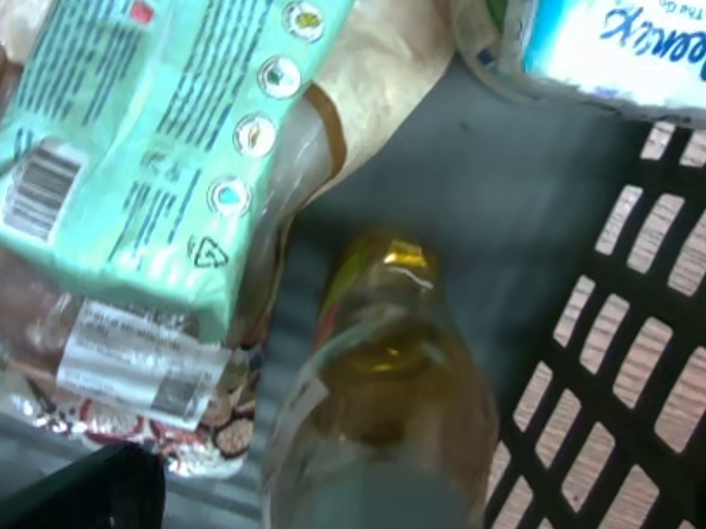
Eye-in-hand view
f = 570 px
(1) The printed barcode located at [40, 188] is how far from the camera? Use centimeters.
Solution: 15.4
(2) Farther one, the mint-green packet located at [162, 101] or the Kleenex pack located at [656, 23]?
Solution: mint-green packet
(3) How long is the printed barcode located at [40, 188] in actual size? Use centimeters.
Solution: 2.6
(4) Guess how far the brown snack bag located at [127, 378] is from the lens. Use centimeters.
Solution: 19.3
